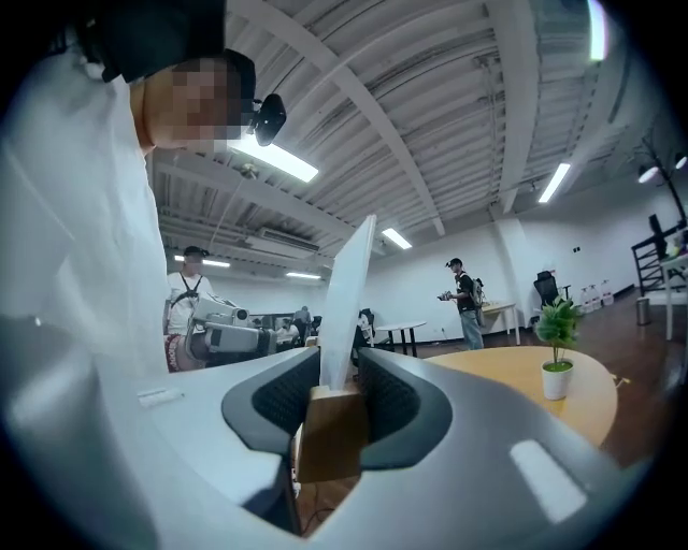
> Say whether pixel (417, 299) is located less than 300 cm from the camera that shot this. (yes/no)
no
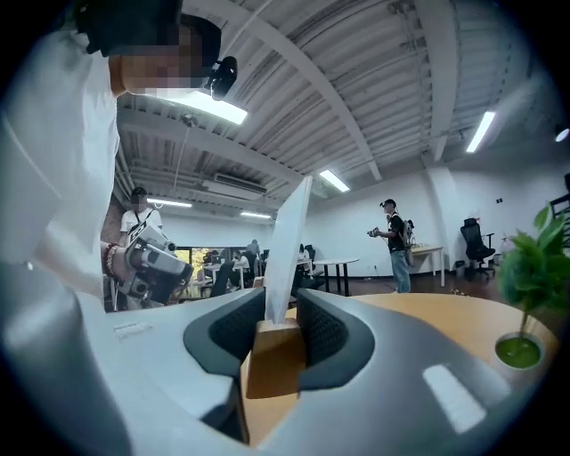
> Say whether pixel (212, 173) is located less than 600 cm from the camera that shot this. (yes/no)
yes
